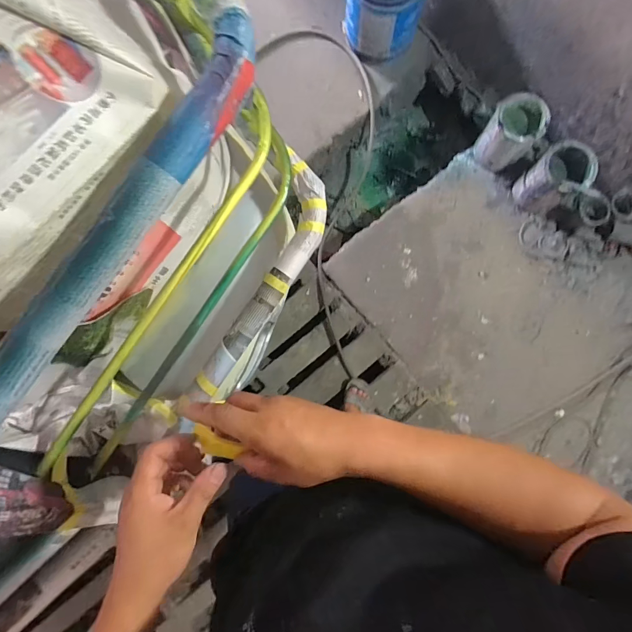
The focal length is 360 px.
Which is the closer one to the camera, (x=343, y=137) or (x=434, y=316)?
(x=434, y=316)

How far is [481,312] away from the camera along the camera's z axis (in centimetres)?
135.4

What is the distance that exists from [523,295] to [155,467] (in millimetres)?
1393

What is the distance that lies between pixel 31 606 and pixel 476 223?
1.550 meters

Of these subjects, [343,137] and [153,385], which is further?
[343,137]

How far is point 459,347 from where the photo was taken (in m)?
1.338

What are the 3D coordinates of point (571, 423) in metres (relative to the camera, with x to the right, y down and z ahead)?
(0.936, 0.395, 1.327)

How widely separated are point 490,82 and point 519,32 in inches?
6.73

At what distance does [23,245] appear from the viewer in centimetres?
31.4

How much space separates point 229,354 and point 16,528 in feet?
0.948

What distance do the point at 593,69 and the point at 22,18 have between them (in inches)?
58.80

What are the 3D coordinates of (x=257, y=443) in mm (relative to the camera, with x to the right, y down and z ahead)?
(-48, 105, 299)

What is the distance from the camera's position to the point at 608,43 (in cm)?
106.7

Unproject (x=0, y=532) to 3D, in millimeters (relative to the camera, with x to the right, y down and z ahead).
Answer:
(-292, 201, 335)

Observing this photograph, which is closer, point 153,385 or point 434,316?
point 153,385

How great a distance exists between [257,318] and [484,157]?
122.9cm

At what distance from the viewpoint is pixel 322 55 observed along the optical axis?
1.390 m

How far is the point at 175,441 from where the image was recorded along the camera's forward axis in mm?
337

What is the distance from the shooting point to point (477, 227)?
4.456 ft

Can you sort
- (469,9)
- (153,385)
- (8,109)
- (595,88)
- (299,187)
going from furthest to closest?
(469,9) → (595,88) → (299,187) → (153,385) → (8,109)

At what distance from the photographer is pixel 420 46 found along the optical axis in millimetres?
1539

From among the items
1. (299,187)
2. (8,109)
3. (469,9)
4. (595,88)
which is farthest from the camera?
(469,9)

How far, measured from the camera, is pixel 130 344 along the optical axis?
41.3 centimetres
